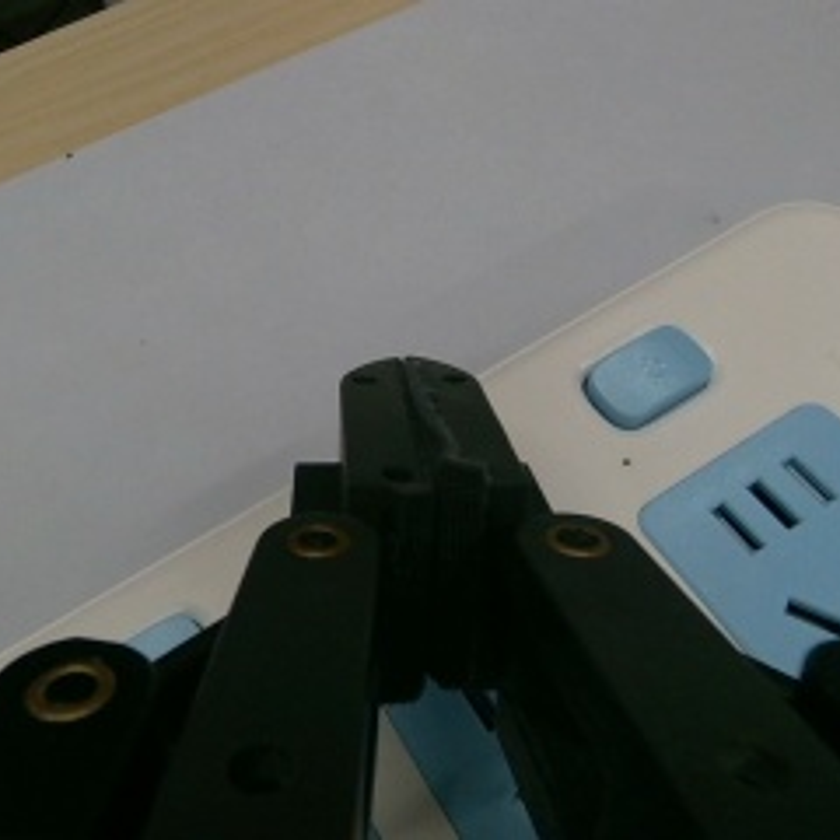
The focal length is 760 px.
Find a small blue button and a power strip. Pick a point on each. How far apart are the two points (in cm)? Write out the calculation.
Small blue button: pixel (649, 372), depth ≈ 11.5 cm
Power strip: pixel (817, 316), depth ≈ 11.7 cm
Difference across the image ≈ 2.9 cm
Depth difference = 11.7 − 11.5 = 0.2 cm
Distance = √(difference across the image² + depth difference²) = √(2.9² + 0.2²) = 2.9 cm
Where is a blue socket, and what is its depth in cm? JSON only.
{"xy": [827, 568], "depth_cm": 9.8}
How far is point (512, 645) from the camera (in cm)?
7.6
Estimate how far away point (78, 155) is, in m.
0.21
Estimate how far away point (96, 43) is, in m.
0.27
